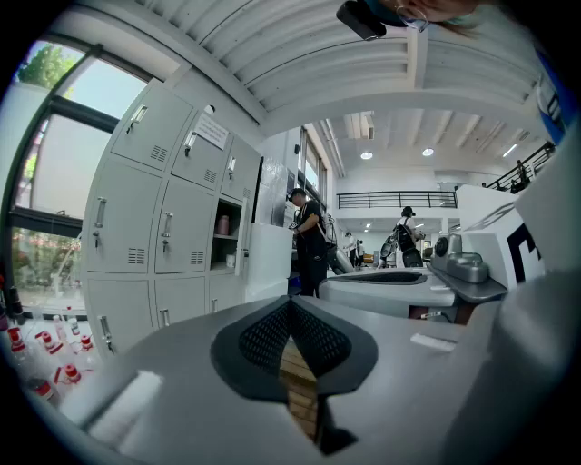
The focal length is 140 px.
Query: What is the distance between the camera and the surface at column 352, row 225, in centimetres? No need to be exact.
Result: 627
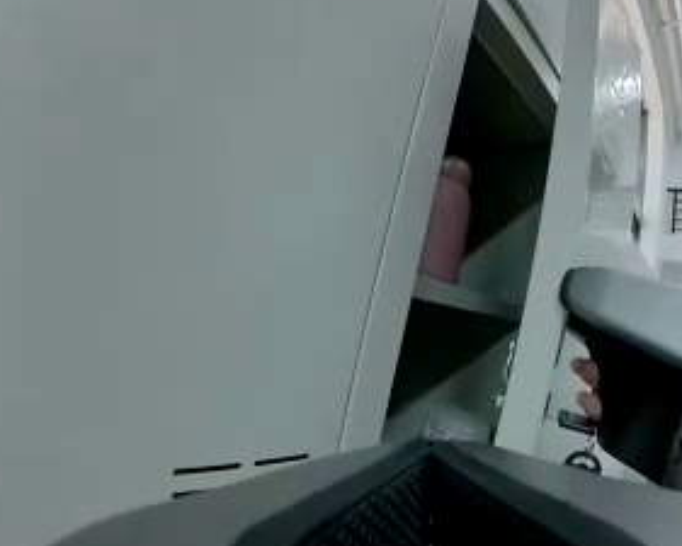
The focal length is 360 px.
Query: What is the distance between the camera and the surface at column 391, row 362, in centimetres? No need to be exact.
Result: 21
